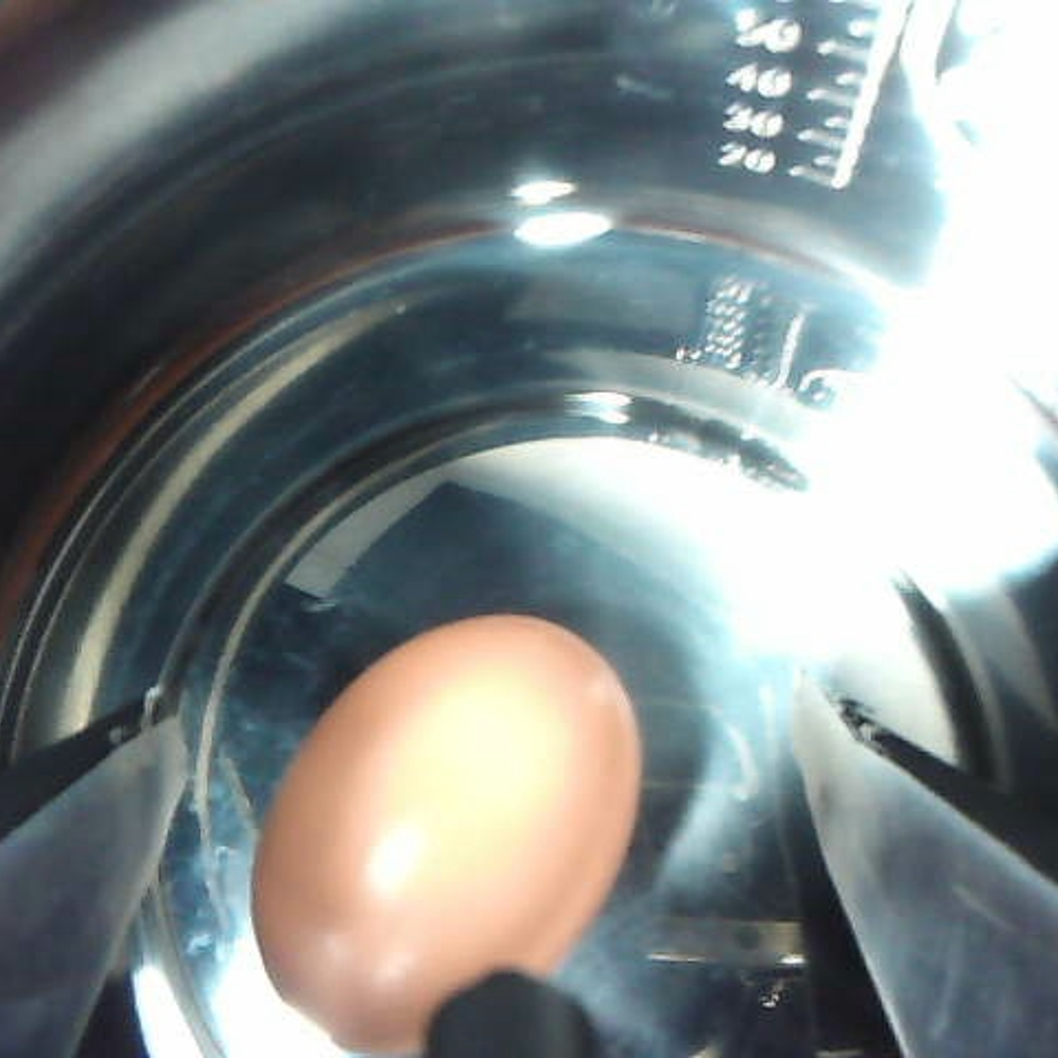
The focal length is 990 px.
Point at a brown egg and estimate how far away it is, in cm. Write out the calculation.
Pixel: (448, 825)
Opposite edges: (309, 1015), (587, 644)
Size in the image = sqrt((587 - 309)**2 + (1015 - 644)**2) = 464 px
True size ~ 5.3 cm
Depth = focal length * true size / size in the image = 990 * 5.3 / 464 = 11.3 cm
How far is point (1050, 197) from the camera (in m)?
0.106
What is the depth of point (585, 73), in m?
0.117
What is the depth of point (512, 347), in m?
0.167
